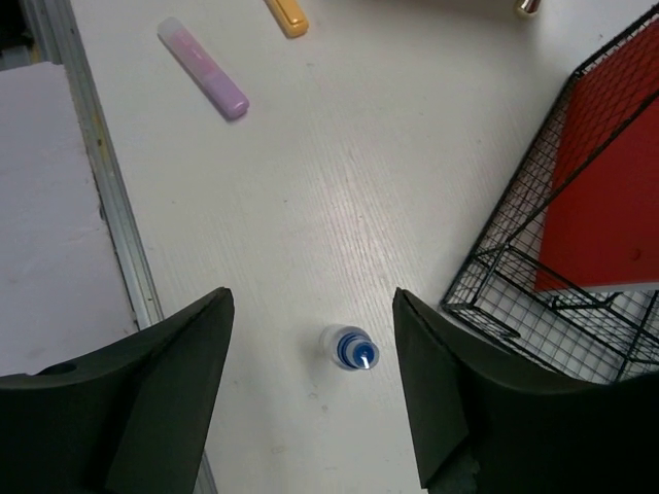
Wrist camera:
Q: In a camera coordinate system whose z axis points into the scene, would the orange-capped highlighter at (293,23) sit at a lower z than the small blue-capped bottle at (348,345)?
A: no
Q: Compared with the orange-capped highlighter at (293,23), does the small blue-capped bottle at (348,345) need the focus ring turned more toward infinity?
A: no
